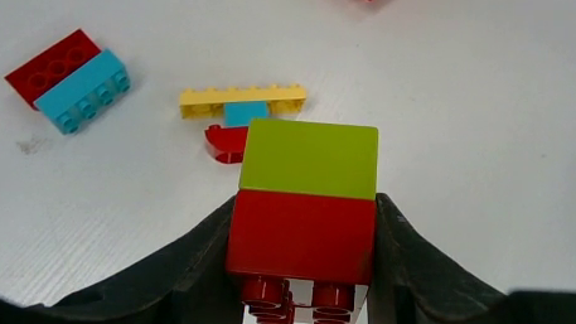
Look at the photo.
object length the cyan brick at (69, 104): 6.2 cm
the cyan brick at (69, 104) camera distance: 33.9 cm
breadth of the cyan brick at (69, 104): 3.2 cm
real length of the lime green brick at (294, 156): 3.0 cm
the red lego at (47, 68) z distance from camera: 35.4 cm
